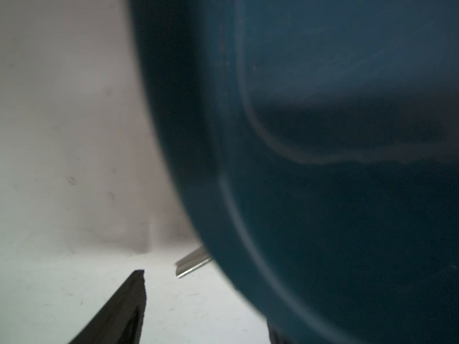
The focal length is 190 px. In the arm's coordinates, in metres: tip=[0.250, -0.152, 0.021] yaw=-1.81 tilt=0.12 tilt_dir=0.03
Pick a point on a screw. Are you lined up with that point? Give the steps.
Screw: at (191, 266)
Spot straight below the gripper: (207, 257)
Error right in the image ~ -0.009 m
Error up in the image ~ -0.007 m
Image right, in the arm's axes = (cos(yaw), sin(yaw)) = (cos(-1.81), sin(-1.81)) = (-0.237, -0.972)
Image up, in the arm's axes = (-sin(yaw), cos(yaw)) = (0.972, -0.237)
Move = error right * image right + error up * image up = -0.009 * (-0.237, -0.972) + (-0.007) * (0.972, -0.237) = (-0.005, 0.010) m
New position = tip + move = (0.250, -0.152) + (-0.005, 0.010) = (0.245, -0.142) m
Distance to move = sqrt((-0.005)**2 + 0.010**2) = 0.011 m
Lined up (within 0.02 m)? 0.011 < 0.02, so yes
